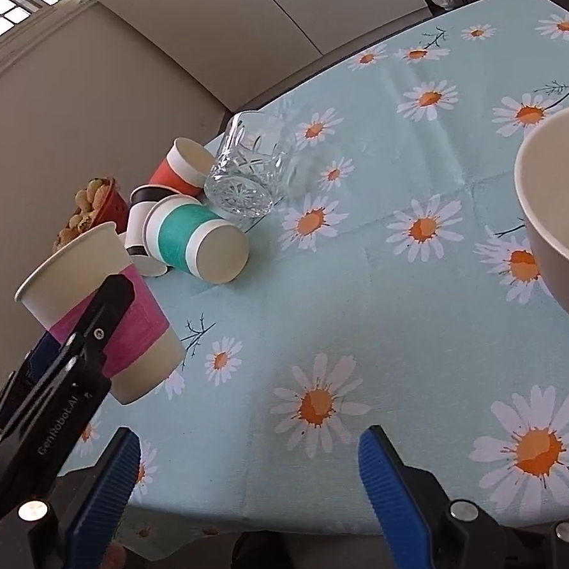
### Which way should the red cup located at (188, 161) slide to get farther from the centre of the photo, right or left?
left

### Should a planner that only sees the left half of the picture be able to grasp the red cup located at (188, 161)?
yes

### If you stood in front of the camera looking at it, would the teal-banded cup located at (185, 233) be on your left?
no

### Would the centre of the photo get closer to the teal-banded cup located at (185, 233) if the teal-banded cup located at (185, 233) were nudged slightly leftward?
no

